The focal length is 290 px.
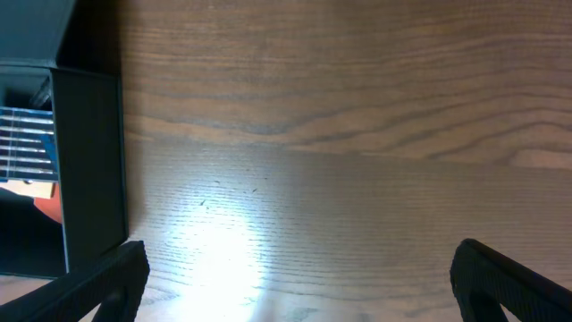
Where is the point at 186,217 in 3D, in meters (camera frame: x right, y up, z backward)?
(-0.108, -0.064, -0.322)

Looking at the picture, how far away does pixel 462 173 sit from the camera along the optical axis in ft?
0.95

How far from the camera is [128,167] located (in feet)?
1.04

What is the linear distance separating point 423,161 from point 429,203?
0.04 meters

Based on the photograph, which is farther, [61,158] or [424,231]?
[424,231]

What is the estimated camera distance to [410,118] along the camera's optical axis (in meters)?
0.28

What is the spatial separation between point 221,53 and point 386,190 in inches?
8.55

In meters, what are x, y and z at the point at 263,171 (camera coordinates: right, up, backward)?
(-0.021, -0.012, -0.306)

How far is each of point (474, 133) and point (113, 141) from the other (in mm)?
362

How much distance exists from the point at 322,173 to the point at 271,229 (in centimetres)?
8.3

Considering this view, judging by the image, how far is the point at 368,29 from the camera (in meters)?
0.27

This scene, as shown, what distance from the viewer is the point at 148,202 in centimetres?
32.3

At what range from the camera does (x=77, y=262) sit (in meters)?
0.26

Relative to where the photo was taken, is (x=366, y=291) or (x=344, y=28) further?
(x=366, y=291)

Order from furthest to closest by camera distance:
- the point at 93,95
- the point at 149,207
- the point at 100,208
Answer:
the point at 149,207, the point at 100,208, the point at 93,95

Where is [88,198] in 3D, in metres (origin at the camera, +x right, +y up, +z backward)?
(-0.180, -0.035, -0.265)

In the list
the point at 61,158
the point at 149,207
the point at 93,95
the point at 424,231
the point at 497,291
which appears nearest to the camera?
the point at 497,291

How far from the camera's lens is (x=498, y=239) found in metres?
0.30

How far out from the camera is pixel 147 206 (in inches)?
12.74

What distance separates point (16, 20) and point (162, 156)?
161mm

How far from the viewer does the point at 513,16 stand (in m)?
0.26

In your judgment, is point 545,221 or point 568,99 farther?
point 545,221

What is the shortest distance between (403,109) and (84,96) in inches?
11.55
